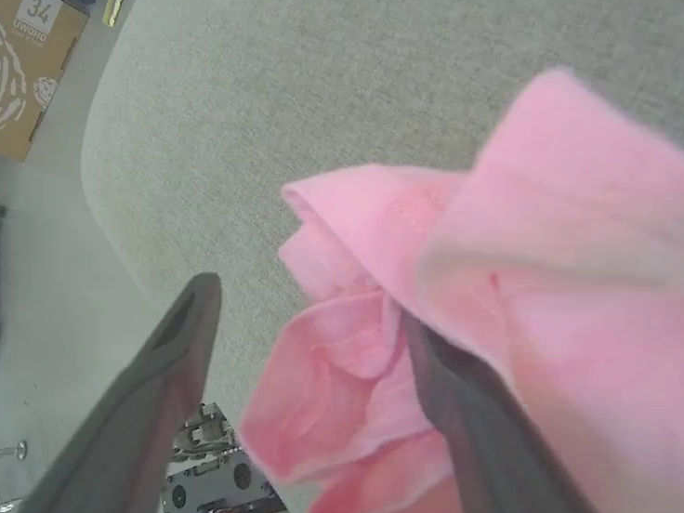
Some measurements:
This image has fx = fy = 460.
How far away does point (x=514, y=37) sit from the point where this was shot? It's about 15.9 cm away.
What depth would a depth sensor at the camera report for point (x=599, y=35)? It's 14.3 cm away.
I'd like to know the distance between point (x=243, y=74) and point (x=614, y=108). Roughly 19.1 cm in a straight line.
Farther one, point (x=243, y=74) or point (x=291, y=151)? Point (x=243, y=74) is the more distant one.
